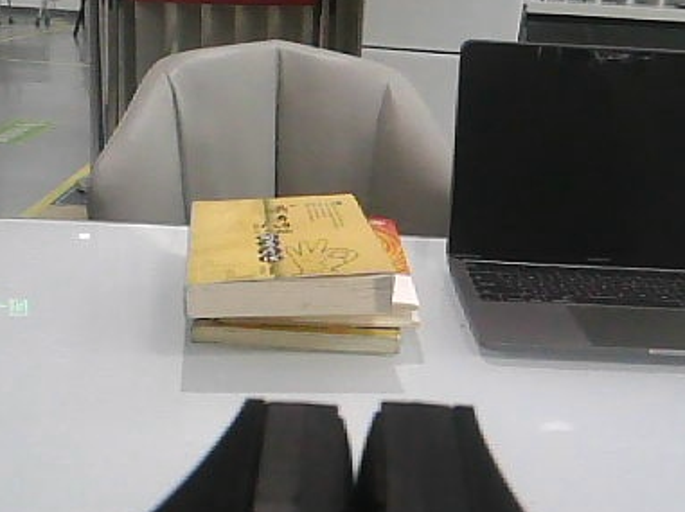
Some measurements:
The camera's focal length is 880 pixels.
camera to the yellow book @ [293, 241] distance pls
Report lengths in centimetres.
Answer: 66.6 centimetres
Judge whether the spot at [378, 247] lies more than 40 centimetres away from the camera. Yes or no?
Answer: yes
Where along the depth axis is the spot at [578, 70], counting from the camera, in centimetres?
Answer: 80.6 centimetres
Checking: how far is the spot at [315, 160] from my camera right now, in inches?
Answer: 46.9 inches
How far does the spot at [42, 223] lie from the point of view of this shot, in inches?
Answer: 35.2 inches
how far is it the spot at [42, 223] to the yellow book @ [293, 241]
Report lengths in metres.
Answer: 0.350 metres
